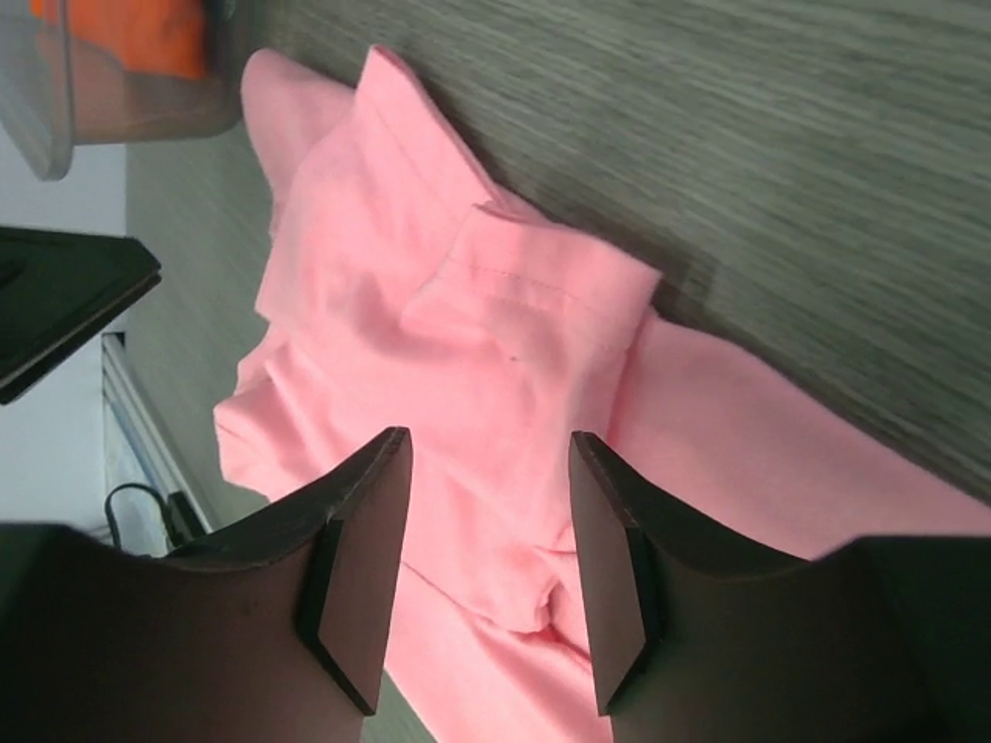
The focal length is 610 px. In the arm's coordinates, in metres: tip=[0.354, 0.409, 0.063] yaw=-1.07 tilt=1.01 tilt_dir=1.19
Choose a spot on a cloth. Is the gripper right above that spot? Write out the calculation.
Cloth: pixel (425, 302)
Going straight down, the gripper lands at: (559, 424)
Gap right in the picture ≈ -0.050 m
Gap up in the picture ≈ 0.032 m
Picture right, in the arm's axes = (cos(yaw), sin(yaw)) = (cos(-1.07), sin(-1.07)) = (0.480, -0.877)
Picture up, in the arm's axes = (-sin(yaw), cos(yaw)) = (0.877, 0.480)
Move = gap right × picture right + gap up × picture up = -0.050 × (0.480, -0.877) + 0.032 × (0.877, 0.480) = (0.004, 0.059) m
Goal = tip + move = (0.354, 0.409) + (0.004, 0.059) = (0.358, 0.468) m
Length of the move = √(0.004² + 0.059²) = 0.059 m
Lined up (within 0.02 m)? 0.059 ≥ 0.02, so no
